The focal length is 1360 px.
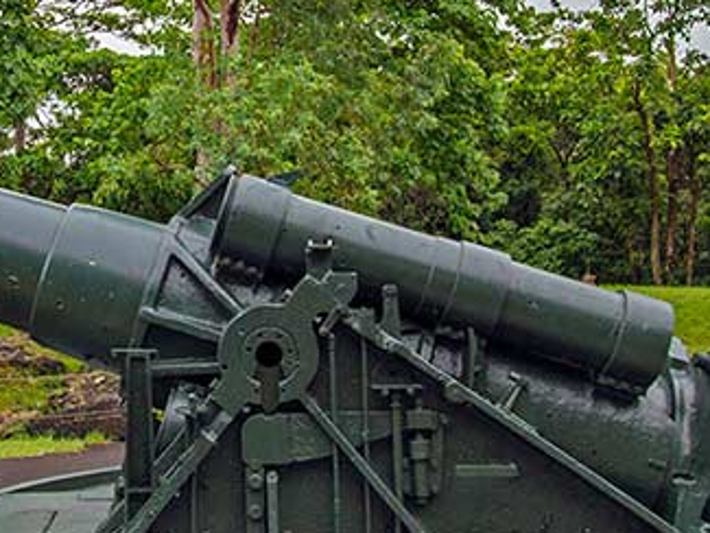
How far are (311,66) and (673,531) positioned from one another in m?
9.46

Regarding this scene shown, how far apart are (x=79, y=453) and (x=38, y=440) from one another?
3.45 feet

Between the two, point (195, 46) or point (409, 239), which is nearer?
point (409, 239)

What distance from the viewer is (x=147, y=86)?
17439 mm

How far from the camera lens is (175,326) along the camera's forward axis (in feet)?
19.9

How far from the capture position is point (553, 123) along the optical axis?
36.4m

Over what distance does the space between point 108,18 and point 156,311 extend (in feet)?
81.9

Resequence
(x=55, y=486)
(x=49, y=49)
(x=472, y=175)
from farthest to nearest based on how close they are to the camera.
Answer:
(x=472, y=175) > (x=49, y=49) > (x=55, y=486)

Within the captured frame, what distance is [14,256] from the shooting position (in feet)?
20.5

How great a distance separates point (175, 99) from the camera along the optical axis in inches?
550

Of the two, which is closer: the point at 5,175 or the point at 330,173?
the point at 330,173

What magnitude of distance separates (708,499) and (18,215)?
350cm

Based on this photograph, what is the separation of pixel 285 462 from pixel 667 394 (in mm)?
1876

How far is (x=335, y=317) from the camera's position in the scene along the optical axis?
19.7ft

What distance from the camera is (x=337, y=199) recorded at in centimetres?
1529

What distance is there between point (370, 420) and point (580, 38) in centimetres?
2989

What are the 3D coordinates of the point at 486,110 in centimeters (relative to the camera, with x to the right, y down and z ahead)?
(226, -275, 2431)

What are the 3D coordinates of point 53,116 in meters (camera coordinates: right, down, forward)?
(-5.44, -2.71, 24.05)

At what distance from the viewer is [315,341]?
6.03 metres

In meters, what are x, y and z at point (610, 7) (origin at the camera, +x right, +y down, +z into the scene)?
(5.85, -6.03, 32.44)

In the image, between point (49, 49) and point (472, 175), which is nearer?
point (49, 49)

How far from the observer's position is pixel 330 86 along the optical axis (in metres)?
14.8

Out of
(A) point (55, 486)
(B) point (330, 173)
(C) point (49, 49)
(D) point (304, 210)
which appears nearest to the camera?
(D) point (304, 210)
